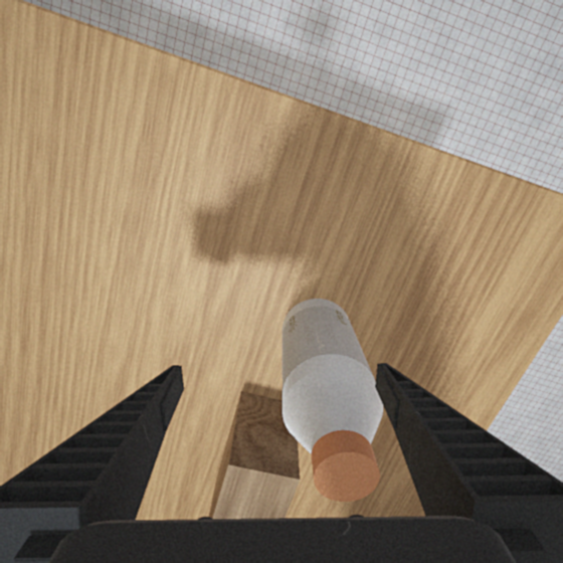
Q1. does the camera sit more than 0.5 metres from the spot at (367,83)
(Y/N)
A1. Y

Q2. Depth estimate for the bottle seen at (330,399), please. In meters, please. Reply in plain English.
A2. Depth: 0.174 metres.

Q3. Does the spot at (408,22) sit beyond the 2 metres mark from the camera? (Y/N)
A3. N

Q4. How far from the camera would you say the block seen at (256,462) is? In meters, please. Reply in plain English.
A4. 0.241 metres.

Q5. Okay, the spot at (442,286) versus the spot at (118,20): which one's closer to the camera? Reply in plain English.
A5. The spot at (442,286) is the nearer one.

